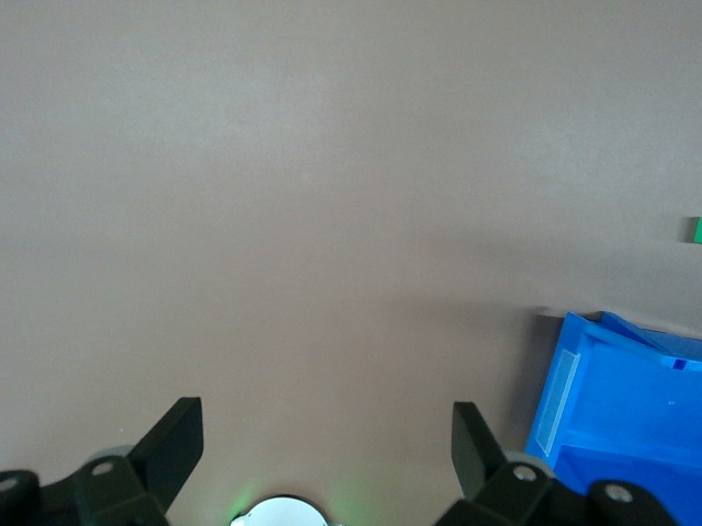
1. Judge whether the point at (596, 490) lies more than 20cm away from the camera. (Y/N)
N
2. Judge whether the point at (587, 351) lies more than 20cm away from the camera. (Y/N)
Y
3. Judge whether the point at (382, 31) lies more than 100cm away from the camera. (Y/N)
N
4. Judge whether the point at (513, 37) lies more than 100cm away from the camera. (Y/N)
N
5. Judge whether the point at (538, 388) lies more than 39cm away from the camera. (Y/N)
Y
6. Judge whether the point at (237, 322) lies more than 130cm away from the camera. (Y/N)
N
